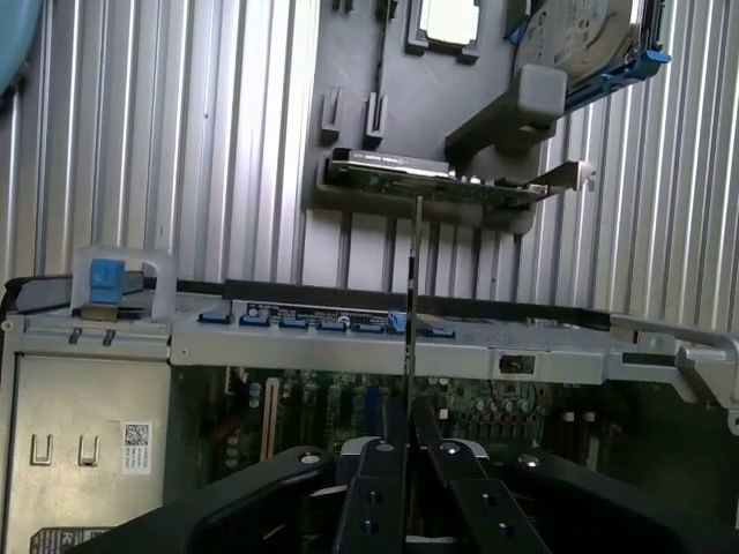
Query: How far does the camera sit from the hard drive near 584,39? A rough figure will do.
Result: 30 centimeters
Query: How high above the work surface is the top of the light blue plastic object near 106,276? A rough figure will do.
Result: 16 centimeters
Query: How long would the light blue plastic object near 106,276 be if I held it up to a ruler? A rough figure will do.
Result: 2 centimeters
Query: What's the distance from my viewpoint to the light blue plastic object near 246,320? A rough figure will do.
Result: 24 centimeters
